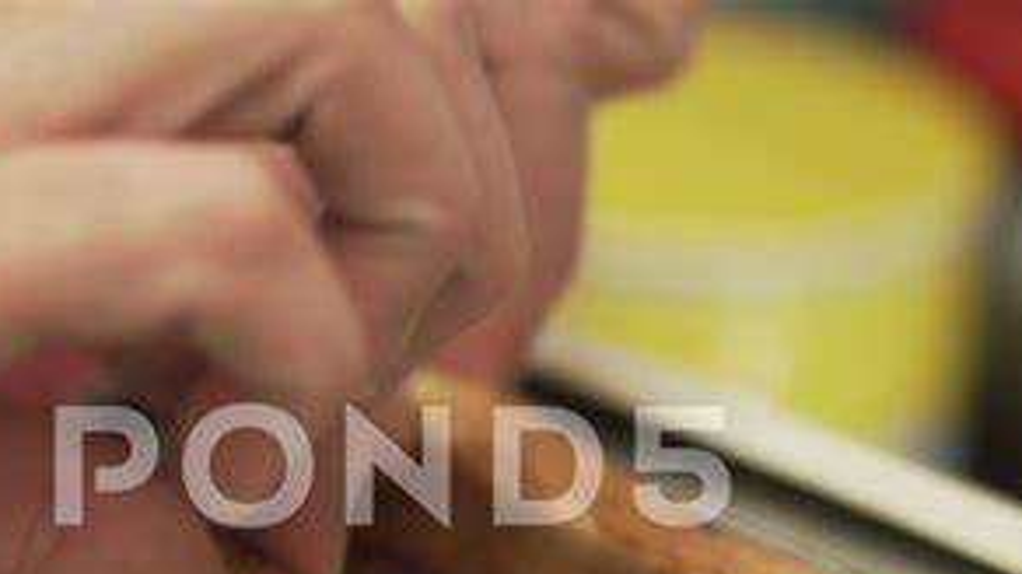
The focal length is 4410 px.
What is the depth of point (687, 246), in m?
1.054
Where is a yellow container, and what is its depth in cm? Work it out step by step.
Location: (796, 229)
Opposite edges: (607, 106), (971, 341)
Span in pixels = √((971 − 607)² + (341 − 106)²) = 433 px
True span ≈ 10.7 cm
Distance from the camera = focal length × true span / span in pixels = 4410 × 10.7 / 433 = 109.0 cm
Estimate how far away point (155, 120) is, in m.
0.531
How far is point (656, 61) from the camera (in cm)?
65.8
